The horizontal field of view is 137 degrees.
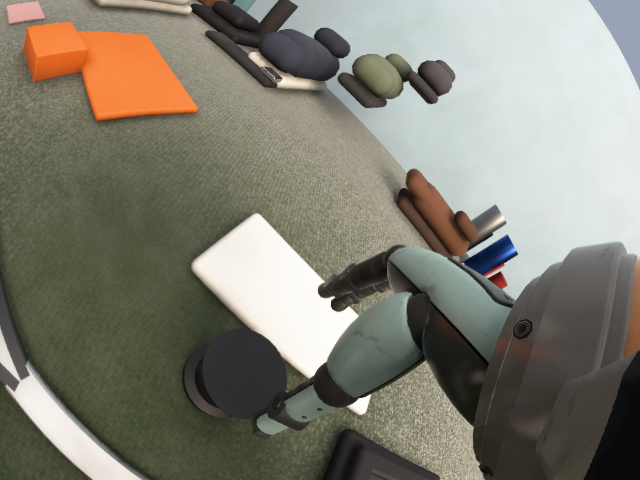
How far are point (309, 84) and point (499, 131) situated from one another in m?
1.17

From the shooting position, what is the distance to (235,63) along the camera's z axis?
59.5cm

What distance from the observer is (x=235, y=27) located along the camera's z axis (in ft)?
2.23

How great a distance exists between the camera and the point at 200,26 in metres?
0.60

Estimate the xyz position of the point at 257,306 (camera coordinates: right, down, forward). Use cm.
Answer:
(-6.5, 6.9, 26.5)

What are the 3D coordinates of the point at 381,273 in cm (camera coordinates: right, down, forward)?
(3.0, 1.6, 12.6)

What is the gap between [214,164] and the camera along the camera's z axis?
352 mm

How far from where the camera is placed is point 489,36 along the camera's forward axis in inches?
38.01

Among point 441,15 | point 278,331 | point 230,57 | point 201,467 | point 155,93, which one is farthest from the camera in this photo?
point 441,15

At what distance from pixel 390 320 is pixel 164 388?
8.05 inches

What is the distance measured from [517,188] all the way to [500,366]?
178.7 centimetres

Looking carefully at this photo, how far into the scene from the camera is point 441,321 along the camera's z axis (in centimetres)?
6.2

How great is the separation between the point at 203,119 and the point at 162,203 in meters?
0.20

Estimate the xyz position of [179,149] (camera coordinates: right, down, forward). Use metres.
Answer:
(-0.194, -0.125, 0.318)

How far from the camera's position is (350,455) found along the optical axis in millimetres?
220

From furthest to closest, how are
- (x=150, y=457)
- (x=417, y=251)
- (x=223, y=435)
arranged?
(x=223, y=435) > (x=150, y=457) > (x=417, y=251)

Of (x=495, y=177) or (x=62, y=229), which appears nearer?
(x=62, y=229)

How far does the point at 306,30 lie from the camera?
1303 mm

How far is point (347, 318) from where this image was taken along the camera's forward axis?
1.141 feet

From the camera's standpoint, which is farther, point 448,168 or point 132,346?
point 448,168

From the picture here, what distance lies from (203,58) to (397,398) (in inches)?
31.68

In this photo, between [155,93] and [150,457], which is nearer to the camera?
[150,457]

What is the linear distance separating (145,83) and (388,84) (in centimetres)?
60.1
